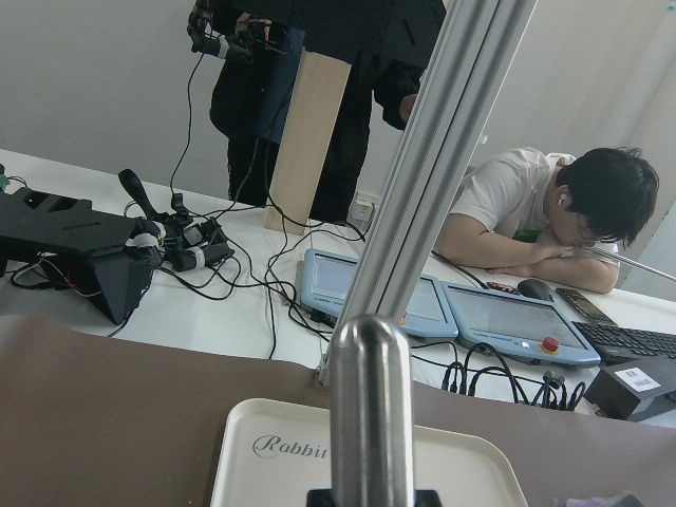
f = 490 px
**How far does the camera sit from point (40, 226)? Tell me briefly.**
Seen from the camera, point (40, 226) lies at a depth of 66.3 centimetres.

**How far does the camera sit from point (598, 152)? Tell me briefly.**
Seen from the camera, point (598, 152) lies at a depth of 118.7 centimetres.

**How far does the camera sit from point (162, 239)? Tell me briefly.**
Seen from the camera, point (162, 239) lies at a depth of 84.1 centimetres.

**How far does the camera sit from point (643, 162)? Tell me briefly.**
Seen from the camera, point (643, 162) lies at a depth of 114.5 centimetres.

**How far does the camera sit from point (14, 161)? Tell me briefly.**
Seen from the camera, point (14, 161) lies at a depth of 107.5 centimetres.

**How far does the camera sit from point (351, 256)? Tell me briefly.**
Seen from the camera, point (351, 256) lies at a depth of 115.0 centimetres.

